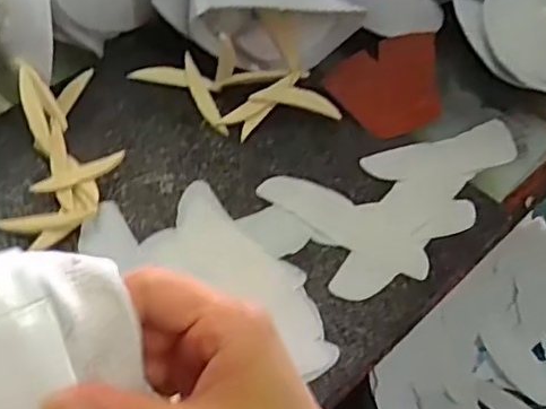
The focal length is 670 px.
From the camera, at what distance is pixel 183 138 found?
54.8 cm

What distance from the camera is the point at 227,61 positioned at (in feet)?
1.821

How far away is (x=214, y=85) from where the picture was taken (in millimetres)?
575

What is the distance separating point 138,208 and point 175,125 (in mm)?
93

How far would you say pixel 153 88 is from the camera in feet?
1.882

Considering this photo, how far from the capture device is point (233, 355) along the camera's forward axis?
0.234 meters

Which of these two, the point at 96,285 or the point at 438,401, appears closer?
the point at 96,285

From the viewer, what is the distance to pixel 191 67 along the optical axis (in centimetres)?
57.6

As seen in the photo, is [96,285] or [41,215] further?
[41,215]

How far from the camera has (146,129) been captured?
549mm

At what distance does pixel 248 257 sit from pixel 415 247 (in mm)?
126

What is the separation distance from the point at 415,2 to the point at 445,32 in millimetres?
38

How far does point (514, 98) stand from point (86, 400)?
1.711 feet

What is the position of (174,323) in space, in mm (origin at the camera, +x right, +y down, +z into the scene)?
(-36, 44, 242)

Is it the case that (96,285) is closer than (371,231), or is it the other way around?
(96,285)

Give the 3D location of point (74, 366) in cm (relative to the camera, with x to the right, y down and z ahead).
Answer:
(-7.2, 5.8, 23.1)

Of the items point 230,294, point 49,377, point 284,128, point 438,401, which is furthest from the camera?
point 438,401

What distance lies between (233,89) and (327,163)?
0.098 m

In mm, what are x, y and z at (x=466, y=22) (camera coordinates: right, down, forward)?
(154, -146, 613)

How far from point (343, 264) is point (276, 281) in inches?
2.22

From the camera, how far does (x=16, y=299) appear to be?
0.746ft

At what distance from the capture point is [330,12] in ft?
1.860

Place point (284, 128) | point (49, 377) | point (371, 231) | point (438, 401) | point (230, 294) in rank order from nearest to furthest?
point (49, 377) < point (230, 294) < point (371, 231) < point (284, 128) < point (438, 401)
